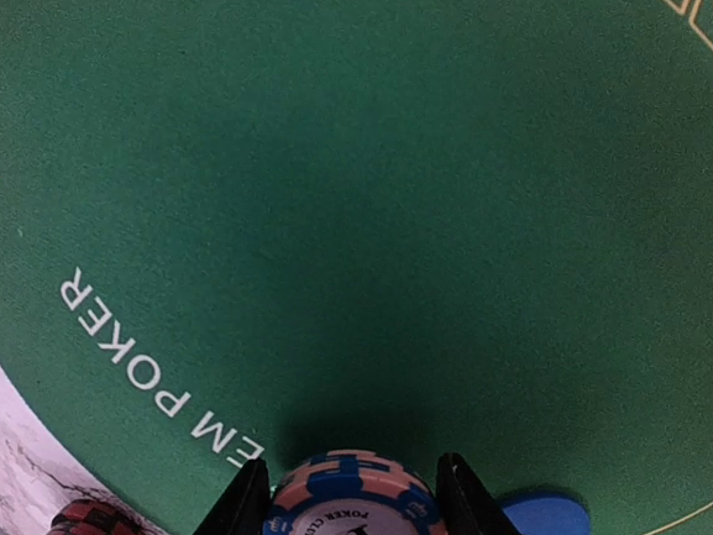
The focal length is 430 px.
(1) how far away is the spot at (x=522, y=292) from the camera in this shot
Tell me briefly.
Solution: Somewhere near 9.6 cm.
(2) Estimate depth: the spot at (x=114, y=321). Tell me briefly.
Solution: About 9.8 cm from the camera.
(3) What is the distance between the camera and the spot at (x=421, y=135)? Tell me briefly.
Solution: About 9.0 cm.
(4) From the viewpoint of this shot, is the spot at (x=225, y=157) under 14 cm away?
Solution: Yes
(5) Are the camera and the spot at (x=336, y=310) less than 15 cm apart?
Solution: Yes
(6) In this picture, how far from the camera is the spot at (x=137, y=283)? Answer in a sentence.
Solution: The spot at (x=137, y=283) sits about 9.6 cm away.
(7) What's the range from the camera to the spot at (x=150, y=223)? Tell me briefly.
Solution: Close to 9.3 cm.
